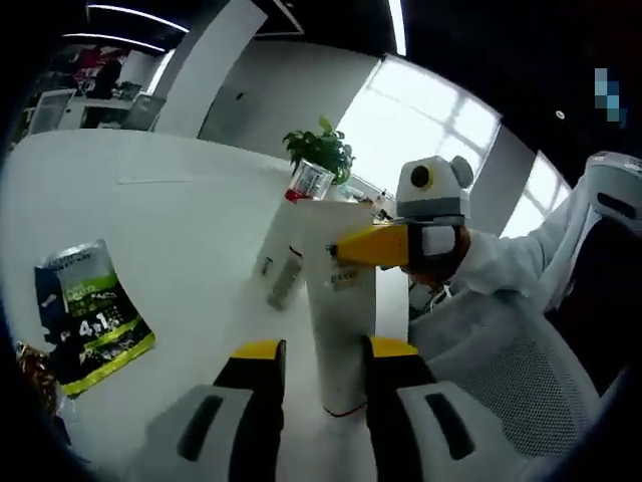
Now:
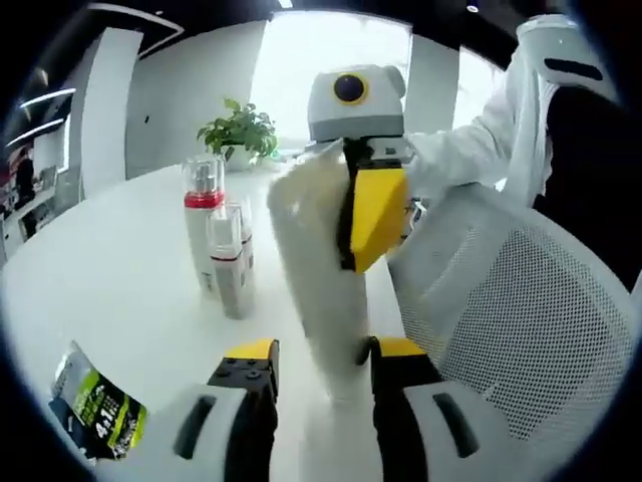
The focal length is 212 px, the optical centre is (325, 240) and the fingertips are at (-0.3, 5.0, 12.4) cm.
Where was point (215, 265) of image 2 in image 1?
[288, 255]
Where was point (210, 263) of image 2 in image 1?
[283, 252]
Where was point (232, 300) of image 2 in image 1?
[282, 291]
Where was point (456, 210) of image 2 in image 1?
[480, 301]
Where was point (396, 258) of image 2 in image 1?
[414, 324]
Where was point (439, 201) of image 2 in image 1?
[468, 291]
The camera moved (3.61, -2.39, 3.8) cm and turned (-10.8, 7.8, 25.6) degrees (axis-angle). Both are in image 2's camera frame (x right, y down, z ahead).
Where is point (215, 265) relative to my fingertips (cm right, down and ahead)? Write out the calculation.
Match in image 1: (288, 255)
Lens distortion: too large to triangulate
Depth ≈ 17.2 cm
Right of the camera ≈ -10.0 cm
Down from the camera ≈ 2.2 cm
Offset = (right, down, depth) − fingertips = (-10.0, 2.2, 17.2) − (-0.3, 5.0, 12.4) = (-9.7, -2.8, 4.8) cm
Would closing now pinch that exact spot? no
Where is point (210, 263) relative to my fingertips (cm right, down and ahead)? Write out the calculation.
Match in image 1: (283, 252)
Lens distortion: too large to triangulate
Depth ≈ 19.9 cm
Right of the camera ≈ -12.2 cm
Down from the camera ≈ 2.4 cm
Offset = (right, down, depth) − fingertips = (-12.2, 2.4, 19.9) − (-0.3, 5.0, 12.4) = (-11.9, -2.6, 7.5) cm
Would closing now pinch that exact spot? no
